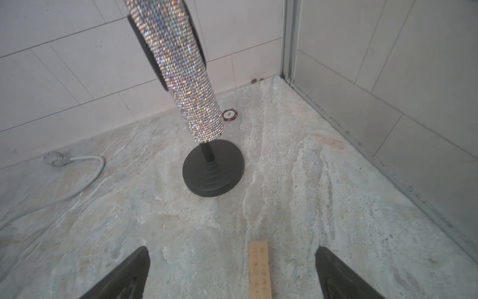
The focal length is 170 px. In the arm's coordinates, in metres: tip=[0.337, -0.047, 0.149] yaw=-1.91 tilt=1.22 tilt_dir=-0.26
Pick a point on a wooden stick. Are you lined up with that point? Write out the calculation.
Wooden stick: at (258, 268)
Spot straight below the gripper: (256, 287)
Offset right in the picture ~ 0.004 m
Offset up in the picture ~ 0.016 m
Picture right, in the arm's axes = (cos(yaw), sin(yaw)) = (cos(-1.91), sin(-1.91)) = (-0.333, -0.943)
Picture up, in the arm's axes = (-sin(yaw), cos(yaw)) = (0.943, -0.333)
Move = offset right * picture right + offset up * picture up = 0.004 * (-0.333, -0.943) + 0.016 * (0.943, -0.333) = (0.014, -0.009) m
Target = tip + move = (0.337, -0.047) + (0.014, -0.009) = (0.351, -0.056) m
Distance to move = sqrt(0.014**2 + (-0.009)**2) = 0.017 m
Lined up (within 0.02 m)? 0.017 < 0.02, so yes
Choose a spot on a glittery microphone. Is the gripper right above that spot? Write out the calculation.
Glittery microphone: at (180, 64)
Spot straight below the gripper: (256, 287)
Offset right in the picture ~ -0.031 m
Offset up in the picture ~ 0.111 m
Picture right, in the arm's axes = (cos(yaw), sin(yaw)) = (cos(-1.91), sin(-1.91)) = (-0.333, -0.943)
Picture up, in the arm's axes = (-sin(yaw), cos(yaw)) = (0.943, -0.333)
Move = offset right * picture right + offset up * picture up = -0.031 * (-0.333, -0.943) + 0.111 * (0.943, -0.333) = (0.115, -0.008) m
Target = tip + move = (0.337, -0.047) + (0.115, -0.008) = (0.452, -0.055) m
Distance to move = sqrt(0.115**2 + (-0.008)**2) = 0.115 m
Lined up (within 0.02 m)? 0.115 >= 0.02, so no
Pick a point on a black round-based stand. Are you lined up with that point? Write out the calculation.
Black round-based stand: at (213, 168)
Spot straight below the gripper: (256, 287)
Offset right in the picture ~ -0.057 m
Offset up in the picture ~ 0.154 m
Picture right, in the arm's axes = (cos(yaw), sin(yaw)) = (cos(-1.91), sin(-1.91)) = (-0.333, -0.943)
Picture up, in the arm's axes = (-sin(yaw), cos(yaw)) = (0.943, -0.333)
Move = offset right * picture right + offset up * picture up = -0.057 * (-0.333, -0.943) + 0.154 * (0.943, -0.333) = (0.164, 0.002) m
Target = tip + move = (0.337, -0.047) + (0.164, 0.002) = (0.501, -0.045) m
Distance to move = sqrt(0.164**2 + 0.002**2) = 0.164 m
Lined up (within 0.02 m)? 0.164 >= 0.02, so no
